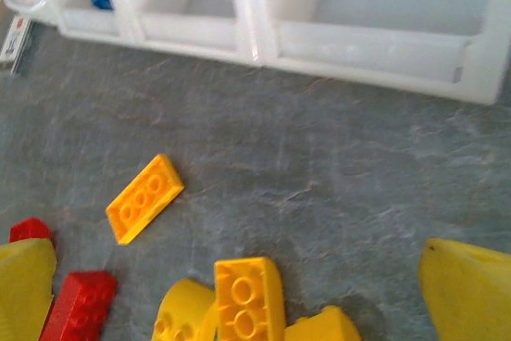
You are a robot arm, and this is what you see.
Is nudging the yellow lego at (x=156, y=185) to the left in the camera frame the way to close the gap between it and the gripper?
no
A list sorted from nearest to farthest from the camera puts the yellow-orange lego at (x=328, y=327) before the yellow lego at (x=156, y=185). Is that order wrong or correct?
correct
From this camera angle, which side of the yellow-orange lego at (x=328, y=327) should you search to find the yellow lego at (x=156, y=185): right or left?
left
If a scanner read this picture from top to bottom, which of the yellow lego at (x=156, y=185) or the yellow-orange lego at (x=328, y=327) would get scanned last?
the yellow-orange lego
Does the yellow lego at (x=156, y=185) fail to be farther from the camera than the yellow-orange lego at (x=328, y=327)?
no
